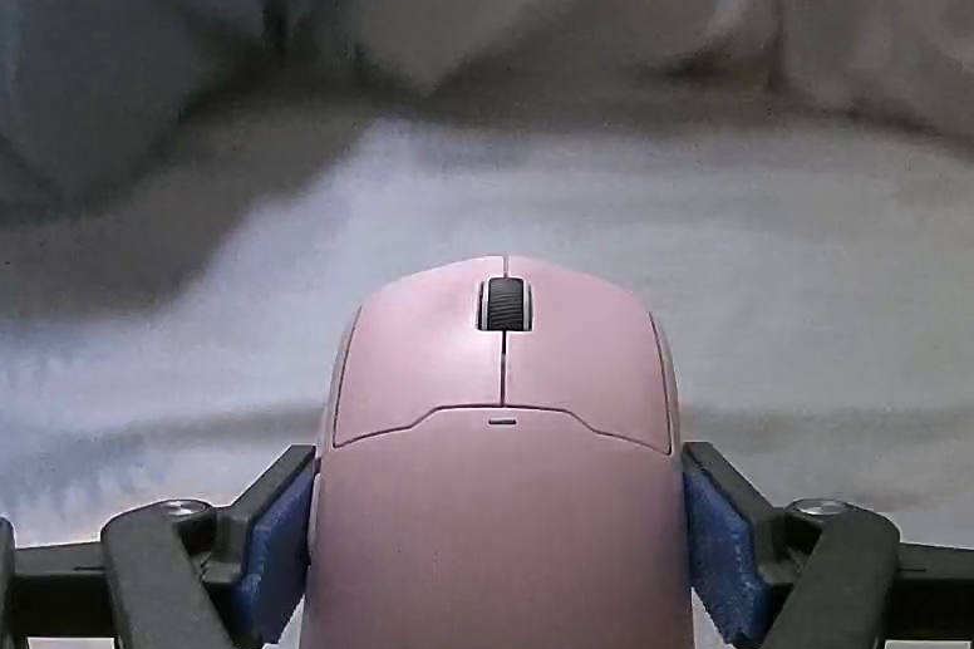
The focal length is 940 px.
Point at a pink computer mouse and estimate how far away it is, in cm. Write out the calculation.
Pixel: (496, 495)
Endpoints: (314, 496), (682, 492)
Size in the image = √((682 - 314)² + (496 - 492)²) = 368 px
Actual size ≈ 4.9 cm
Depth = focal length × actual size / size in the image = 940 × 4.9 / 368 = 12.5 cm
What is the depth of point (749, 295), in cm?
47.1
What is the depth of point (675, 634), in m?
0.115
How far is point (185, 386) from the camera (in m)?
0.380
